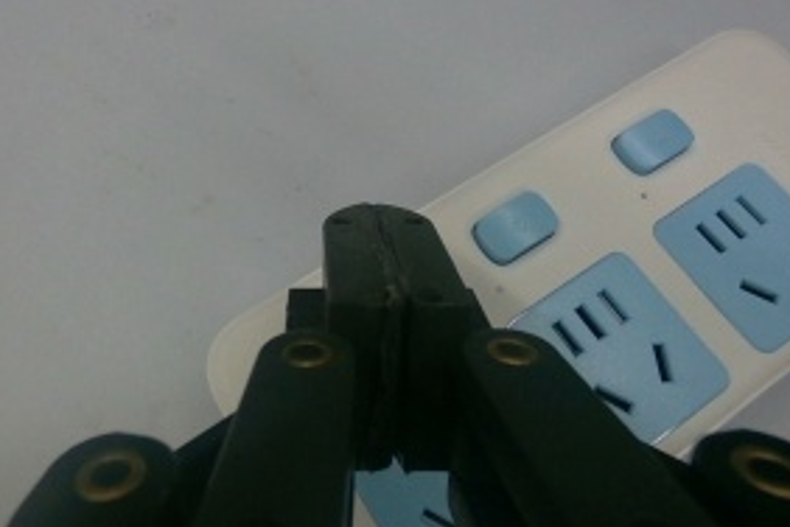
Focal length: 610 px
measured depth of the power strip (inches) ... 5.3
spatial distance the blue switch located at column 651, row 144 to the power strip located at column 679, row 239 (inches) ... 0.9
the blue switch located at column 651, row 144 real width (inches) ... 0.4
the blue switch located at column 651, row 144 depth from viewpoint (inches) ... 5.6
